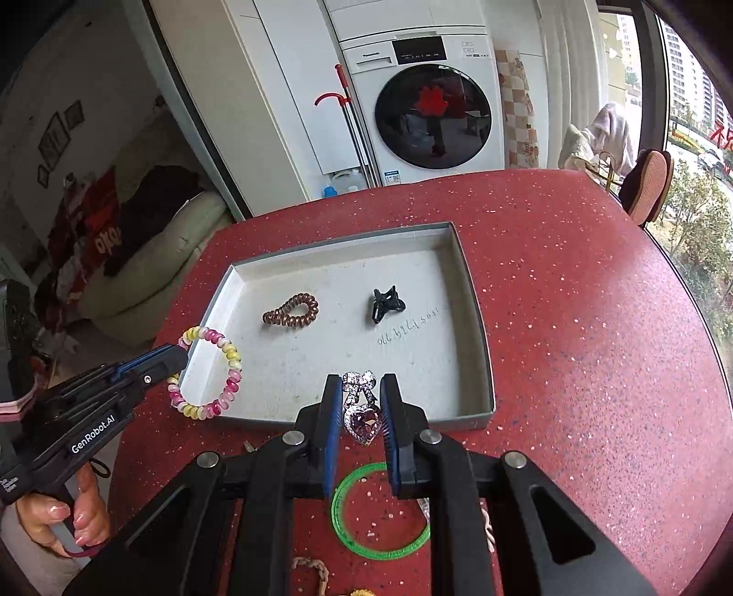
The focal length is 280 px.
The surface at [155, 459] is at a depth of 9.2 inches.
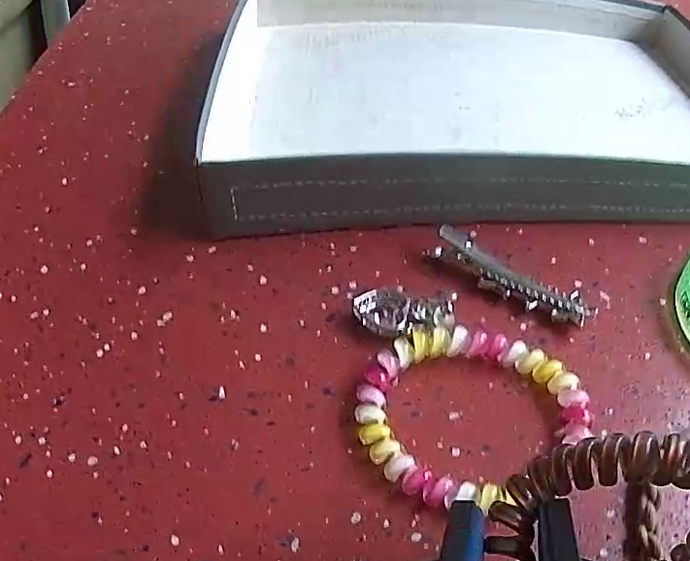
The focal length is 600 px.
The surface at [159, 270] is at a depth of 8.9 inches.
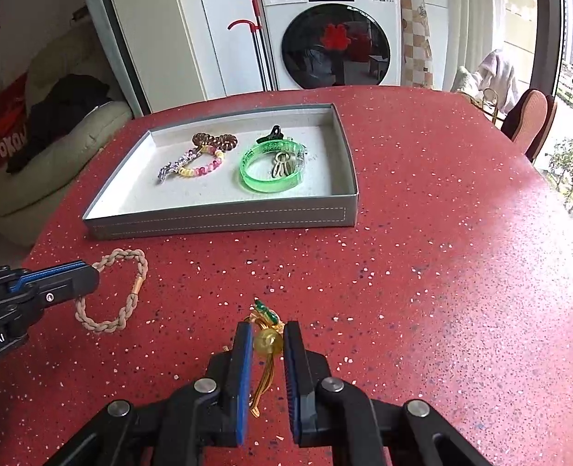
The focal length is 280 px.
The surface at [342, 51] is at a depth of 42.6 inches.
